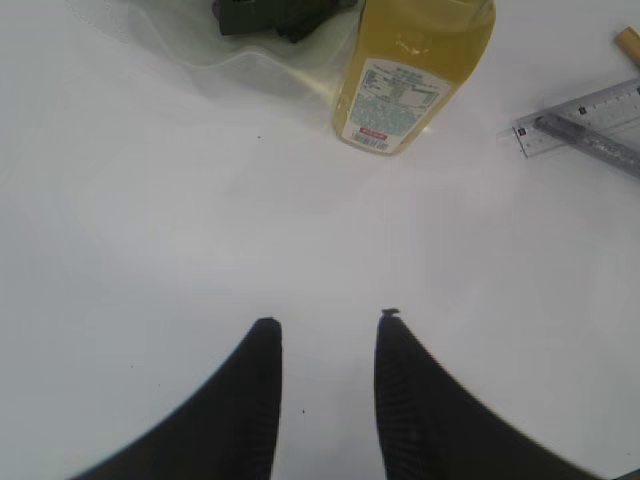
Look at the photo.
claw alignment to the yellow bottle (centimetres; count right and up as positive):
(4, 7)
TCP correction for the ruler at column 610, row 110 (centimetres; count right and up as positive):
(21, 2)
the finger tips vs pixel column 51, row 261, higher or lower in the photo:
lower
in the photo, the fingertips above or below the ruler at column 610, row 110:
below
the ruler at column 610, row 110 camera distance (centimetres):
37
